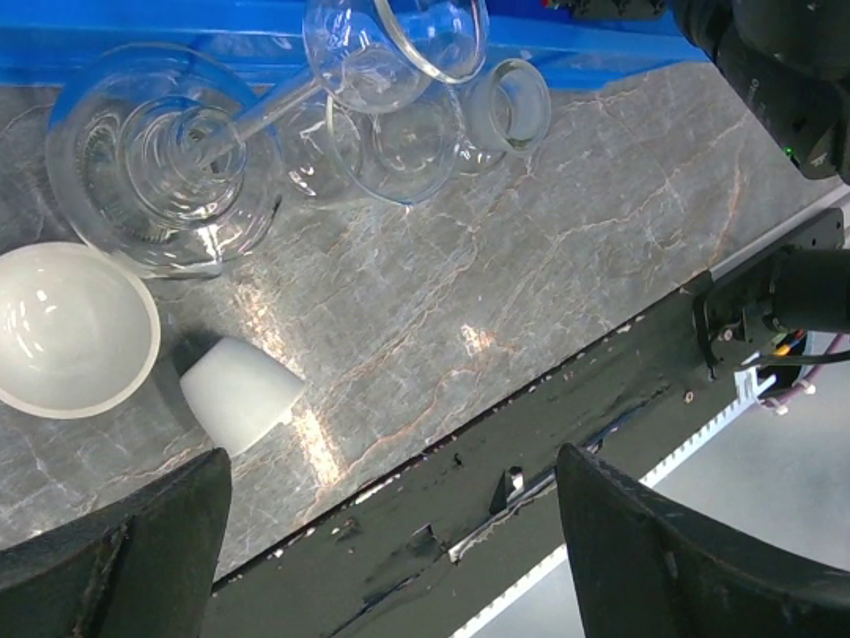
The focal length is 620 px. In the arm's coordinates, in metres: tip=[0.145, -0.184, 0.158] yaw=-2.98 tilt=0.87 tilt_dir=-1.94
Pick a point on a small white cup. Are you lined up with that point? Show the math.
Small white cup: pixel (241, 393)
Going straight down, the gripper lands at: (249, 388)
Gap right in the image ≈ -0.002 m
Gap up in the image ≈ -0.002 m
Image right, in the arm's axes = (cos(yaw), sin(yaw)) = (cos(-2.98), sin(-2.98)) = (-0.987, -0.161)
Image up, in the arm's axes = (-sin(yaw), cos(yaw)) = (0.161, -0.987)
Move = gap right × image right + gap up × image up = -0.002 × (-0.987, -0.161) + (-0.002) × (0.161, -0.987) = (0.002, 0.002) m
Target = tip + move = (0.145, -0.184) + (0.002, 0.002) = (0.147, -0.182) m
Distance to move = √(0.002² + 0.002²) = 0.003 m
Lined up (within 0.02 m)? 0.003 < 0.02, so yes
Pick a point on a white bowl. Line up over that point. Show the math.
White bowl: pixel (55, 323)
Going straight down, the gripper lands at: (249, 388)
Gap right in the image ≈ -0.065 m
Gap up in the image ≈ 0.028 m
Image right, in the arm's axes = (cos(yaw), sin(yaw)) = (cos(-2.98), sin(-2.98)) = (-0.987, -0.161)
Image up, in the arm's axes = (-sin(yaw), cos(yaw)) = (0.161, -0.987)
Move = gap right × image right + gap up × image up = -0.065 × (-0.987, -0.161) + 0.028 × (0.161, -0.987) = (0.069, -0.017) m
Target = tip + move = (0.145, -0.184) + (0.069, -0.017) = (0.214, -0.201) m
Distance to move = √(0.069² + (-0.017)²) = 0.071 m
Lined up before moving (within 0.02 m)? 0.071 ≥ 0.02, so no
